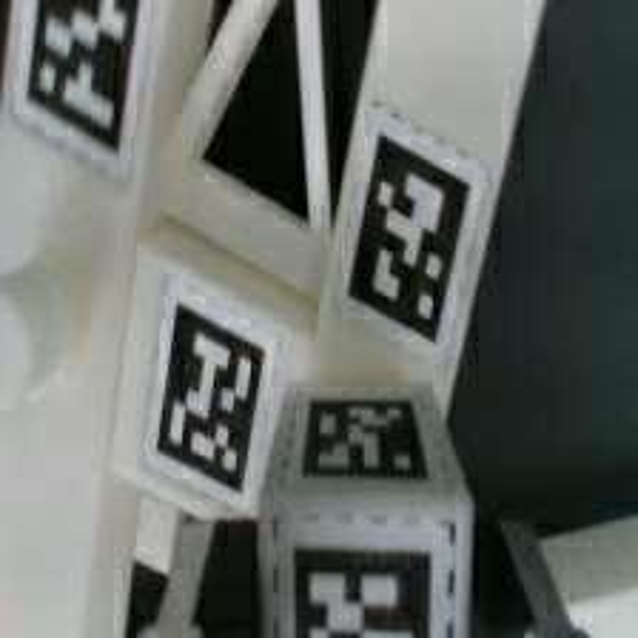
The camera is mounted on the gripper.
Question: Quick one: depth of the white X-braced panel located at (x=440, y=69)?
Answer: 0.091 m.

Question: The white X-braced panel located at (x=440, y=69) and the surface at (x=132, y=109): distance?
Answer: 0.065 m.

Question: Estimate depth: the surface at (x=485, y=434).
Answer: 0.204 m.

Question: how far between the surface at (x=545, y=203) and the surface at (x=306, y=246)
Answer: 0.132 m.

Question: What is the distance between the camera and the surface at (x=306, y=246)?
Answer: 0.105 m.

